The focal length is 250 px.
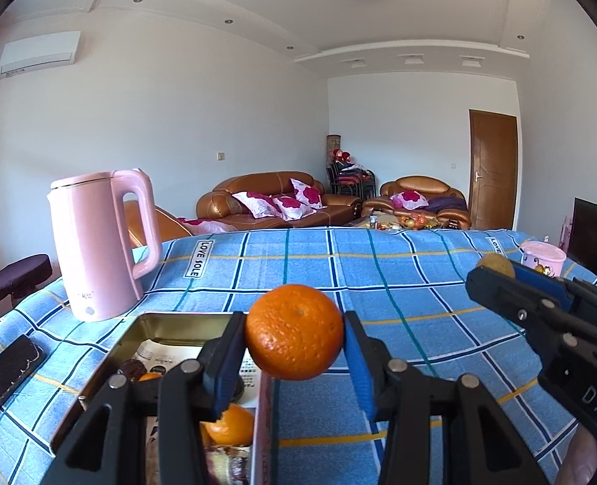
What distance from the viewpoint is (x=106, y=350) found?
0.219 metres

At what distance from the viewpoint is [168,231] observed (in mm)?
1039

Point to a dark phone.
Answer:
(6,374)

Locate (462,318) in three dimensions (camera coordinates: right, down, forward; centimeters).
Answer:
(22.4, 10.0, 27.8)

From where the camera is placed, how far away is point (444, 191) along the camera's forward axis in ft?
10.735

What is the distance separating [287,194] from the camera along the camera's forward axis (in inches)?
122.49

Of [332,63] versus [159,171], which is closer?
[159,171]

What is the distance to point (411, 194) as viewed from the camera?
3262mm

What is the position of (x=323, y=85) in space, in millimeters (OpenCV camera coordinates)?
(475, -2990, 4104)

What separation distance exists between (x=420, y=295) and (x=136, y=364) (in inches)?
14.70

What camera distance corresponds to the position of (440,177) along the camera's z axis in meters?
3.581

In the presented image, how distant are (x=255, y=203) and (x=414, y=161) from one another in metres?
2.917

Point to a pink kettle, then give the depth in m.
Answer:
(99, 244), 0.277 m

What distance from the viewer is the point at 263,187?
9.455 ft

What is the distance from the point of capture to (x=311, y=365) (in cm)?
9.4

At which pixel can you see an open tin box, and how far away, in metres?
(177,322), 0.243 metres

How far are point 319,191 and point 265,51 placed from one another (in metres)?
2.290

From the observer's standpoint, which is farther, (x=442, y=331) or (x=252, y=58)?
(x=252, y=58)

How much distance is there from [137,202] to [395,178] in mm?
3923

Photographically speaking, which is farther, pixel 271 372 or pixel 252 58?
pixel 252 58
